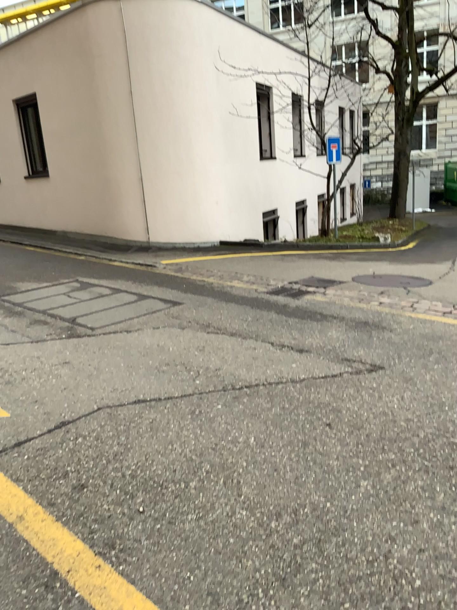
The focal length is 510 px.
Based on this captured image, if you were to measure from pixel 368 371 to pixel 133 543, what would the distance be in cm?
218

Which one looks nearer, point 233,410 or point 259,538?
point 259,538

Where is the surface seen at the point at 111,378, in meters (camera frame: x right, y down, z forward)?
(-0.84, 0.59, 3.70)

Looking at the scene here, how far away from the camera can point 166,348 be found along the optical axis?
13.9 feet

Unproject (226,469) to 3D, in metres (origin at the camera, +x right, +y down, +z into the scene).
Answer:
(-0.01, 0.86, 2.56)

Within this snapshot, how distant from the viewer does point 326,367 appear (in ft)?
12.4

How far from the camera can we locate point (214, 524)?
2172 mm

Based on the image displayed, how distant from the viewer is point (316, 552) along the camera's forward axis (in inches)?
78.3

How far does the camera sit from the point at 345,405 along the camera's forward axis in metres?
3.20

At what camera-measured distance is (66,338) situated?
4570 millimetres

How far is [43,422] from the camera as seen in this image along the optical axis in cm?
312

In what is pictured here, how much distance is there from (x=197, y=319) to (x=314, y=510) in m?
2.86

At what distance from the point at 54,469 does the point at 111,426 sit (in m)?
0.47

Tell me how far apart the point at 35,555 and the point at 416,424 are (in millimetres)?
2084

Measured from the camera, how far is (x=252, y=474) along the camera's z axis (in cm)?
251

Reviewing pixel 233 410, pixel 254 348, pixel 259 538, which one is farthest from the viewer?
pixel 254 348

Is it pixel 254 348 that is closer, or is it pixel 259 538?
pixel 259 538

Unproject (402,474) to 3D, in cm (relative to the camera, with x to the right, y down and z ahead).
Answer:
(85, 85, 247)

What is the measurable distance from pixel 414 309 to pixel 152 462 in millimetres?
3310

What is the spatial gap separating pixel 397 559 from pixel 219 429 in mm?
1252

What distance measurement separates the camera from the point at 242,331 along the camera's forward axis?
4.58 m

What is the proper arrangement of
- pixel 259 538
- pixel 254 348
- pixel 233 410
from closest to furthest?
pixel 259 538
pixel 233 410
pixel 254 348
